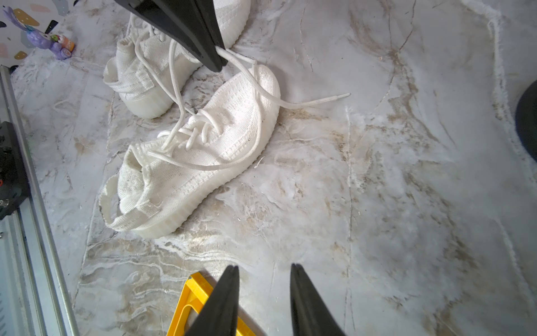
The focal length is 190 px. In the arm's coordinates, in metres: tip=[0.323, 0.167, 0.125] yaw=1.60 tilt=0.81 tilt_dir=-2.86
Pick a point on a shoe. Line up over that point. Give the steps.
Shoe: pixel (172, 169)
Where the gripper would land: (292, 252)
Gap right in the picture ≈ -0.113 m
Gap up in the picture ≈ 0.074 m
Picture right, in the arm's axes = (cos(yaw), sin(yaw)) = (cos(1.60), sin(1.60)) = (-0.029, 1.000)
Picture up, in the arm's axes = (-sin(yaw), cos(yaw)) = (-1.000, -0.029)
Move = gap right × picture right + gap up × picture up = -0.113 × (-0.029, 1.000) + 0.074 × (-1.000, -0.029) = (-0.071, -0.115) m
Target = tip + move = (0.323, 0.167) + (-0.071, -0.115) = (0.252, 0.052) m
Distance to move = √((-0.071)² + (-0.115)²) = 0.135 m
Already lined up (within 0.02 m)? 0.135 ≥ 0.02, so no
